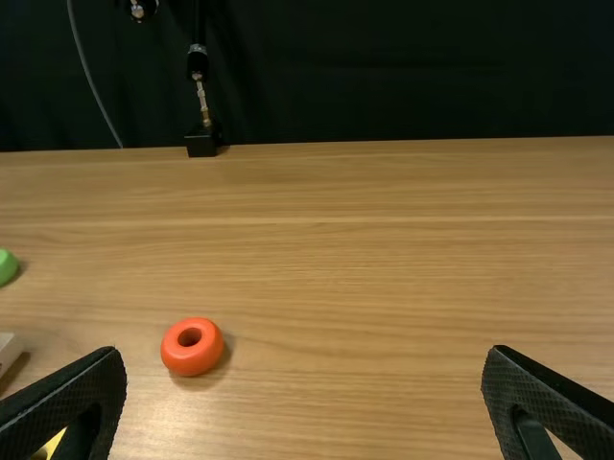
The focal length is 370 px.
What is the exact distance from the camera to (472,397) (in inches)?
9.32

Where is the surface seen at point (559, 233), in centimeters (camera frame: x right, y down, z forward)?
(26.1, 0.2, 37.3)

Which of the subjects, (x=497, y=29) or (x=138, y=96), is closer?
(x=497, y=29)

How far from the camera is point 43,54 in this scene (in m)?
0.68

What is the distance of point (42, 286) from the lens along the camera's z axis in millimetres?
356

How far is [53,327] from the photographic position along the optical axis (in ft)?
1.02

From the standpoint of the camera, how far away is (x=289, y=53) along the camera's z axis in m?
0.65

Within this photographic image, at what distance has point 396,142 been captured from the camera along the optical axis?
1.949 feet

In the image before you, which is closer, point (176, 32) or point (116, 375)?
point (116, 375)

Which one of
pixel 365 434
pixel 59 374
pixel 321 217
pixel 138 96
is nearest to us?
pixel 59 374

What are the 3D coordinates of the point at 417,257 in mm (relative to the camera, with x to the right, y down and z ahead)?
(111, 25, 356)

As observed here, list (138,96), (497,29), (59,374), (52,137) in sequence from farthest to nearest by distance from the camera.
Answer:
1. (52,137)
2. (138,96)
3. (497,29)
4. (59,374)

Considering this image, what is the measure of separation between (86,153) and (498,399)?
0.71m

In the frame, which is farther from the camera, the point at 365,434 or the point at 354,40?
the point at 354,40

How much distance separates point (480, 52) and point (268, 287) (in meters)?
0.55

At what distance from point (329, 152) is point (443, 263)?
0.938ft

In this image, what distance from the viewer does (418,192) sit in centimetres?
45.9

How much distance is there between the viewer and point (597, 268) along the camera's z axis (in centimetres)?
32.7

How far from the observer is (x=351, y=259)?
1.178 ft

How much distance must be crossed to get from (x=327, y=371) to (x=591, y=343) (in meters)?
0.19

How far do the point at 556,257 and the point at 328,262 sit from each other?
0.695ft

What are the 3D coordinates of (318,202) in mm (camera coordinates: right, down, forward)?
(22, -35, 451)

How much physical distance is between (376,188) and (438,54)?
1.037ft
